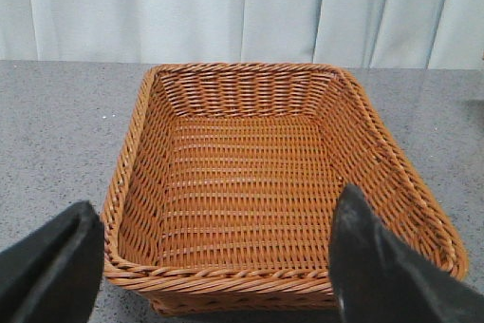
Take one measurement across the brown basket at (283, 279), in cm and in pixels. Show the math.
True size ≈ 24.5 cm
Opposite edges: (108, 192), (420, 178)
Size in pixels = √((420 - 108)² + (192 - 178)²) = 312 px
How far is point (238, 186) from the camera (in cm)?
45.0
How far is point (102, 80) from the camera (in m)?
0.676
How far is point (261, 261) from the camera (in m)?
0.368
